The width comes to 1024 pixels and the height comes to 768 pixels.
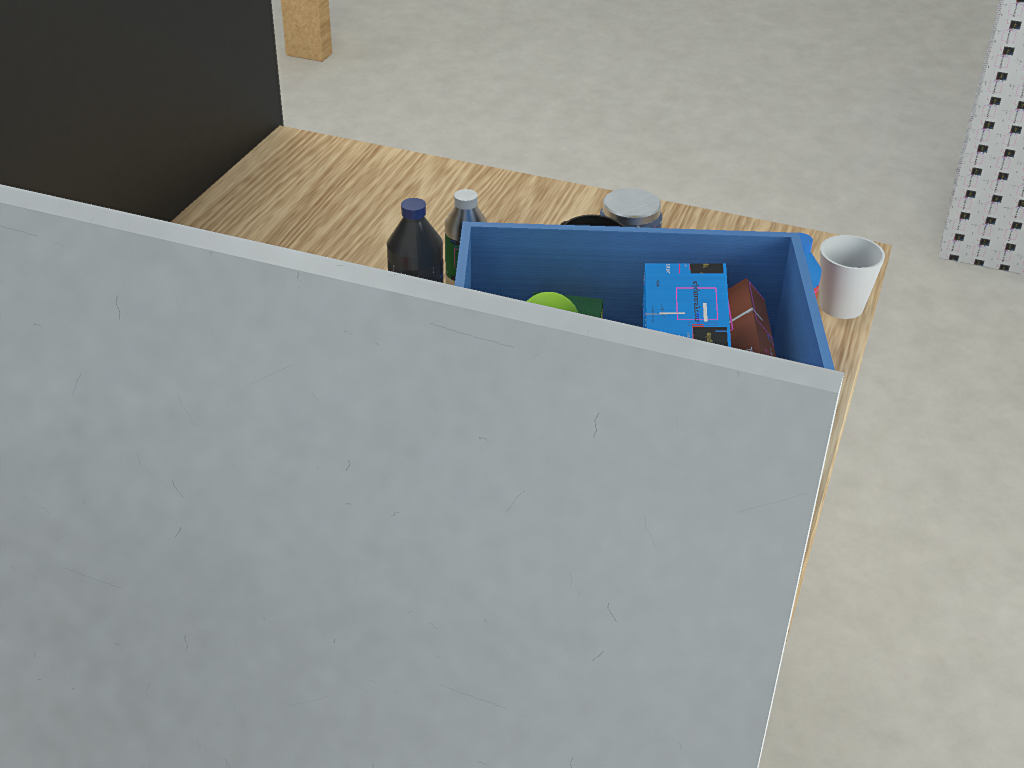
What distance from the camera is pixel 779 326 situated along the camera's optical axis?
1.602 m

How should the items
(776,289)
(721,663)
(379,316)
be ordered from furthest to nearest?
(776,289)
(721,663)
(379,316)

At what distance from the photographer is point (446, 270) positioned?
174.7 centimetres

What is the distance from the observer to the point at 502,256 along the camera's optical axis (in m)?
1.578

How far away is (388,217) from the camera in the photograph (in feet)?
6.224

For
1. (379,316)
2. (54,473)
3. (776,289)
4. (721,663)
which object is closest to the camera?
(379,316)

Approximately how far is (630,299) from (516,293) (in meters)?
0.140

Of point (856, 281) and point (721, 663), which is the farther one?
point (856, 281)

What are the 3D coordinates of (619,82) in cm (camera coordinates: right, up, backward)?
(31.4, 88.2, -382.9)

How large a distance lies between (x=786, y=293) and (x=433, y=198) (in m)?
0.607

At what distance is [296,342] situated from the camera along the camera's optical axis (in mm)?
846

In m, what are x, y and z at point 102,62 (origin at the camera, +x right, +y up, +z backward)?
(-0.514, 0.404, -1.644)

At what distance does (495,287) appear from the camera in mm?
1606

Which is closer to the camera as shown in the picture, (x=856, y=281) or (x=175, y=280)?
(x=175, y=280)

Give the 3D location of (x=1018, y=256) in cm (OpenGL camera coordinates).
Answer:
(116.9, 29.4, -302.0)

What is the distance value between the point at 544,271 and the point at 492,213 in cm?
34.7

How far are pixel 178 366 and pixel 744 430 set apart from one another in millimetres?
392

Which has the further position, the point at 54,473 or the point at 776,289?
the point at 776,289

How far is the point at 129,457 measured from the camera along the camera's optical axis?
97.8 cm

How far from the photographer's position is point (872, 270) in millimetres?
1659

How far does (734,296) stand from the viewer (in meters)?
1.539

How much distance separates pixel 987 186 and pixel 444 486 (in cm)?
241.1

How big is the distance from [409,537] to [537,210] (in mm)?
1071
